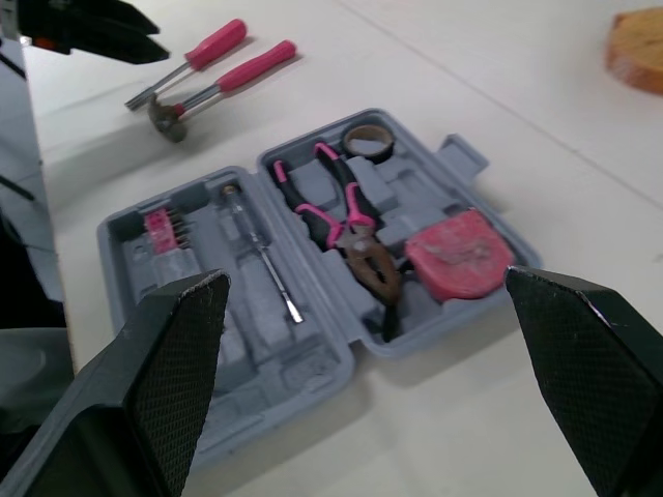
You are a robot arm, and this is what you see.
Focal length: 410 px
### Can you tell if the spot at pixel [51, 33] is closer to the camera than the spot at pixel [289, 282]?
nope

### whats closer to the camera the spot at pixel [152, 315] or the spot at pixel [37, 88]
the spot at pixel [152, 315]

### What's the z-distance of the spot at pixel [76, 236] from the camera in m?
0.330 meters

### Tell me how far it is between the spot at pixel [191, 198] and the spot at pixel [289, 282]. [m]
0.121 meters

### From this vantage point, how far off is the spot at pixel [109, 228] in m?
0.305 meters

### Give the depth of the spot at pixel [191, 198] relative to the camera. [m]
0.320 meters

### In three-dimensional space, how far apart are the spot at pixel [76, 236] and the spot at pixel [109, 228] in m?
0.048 meters

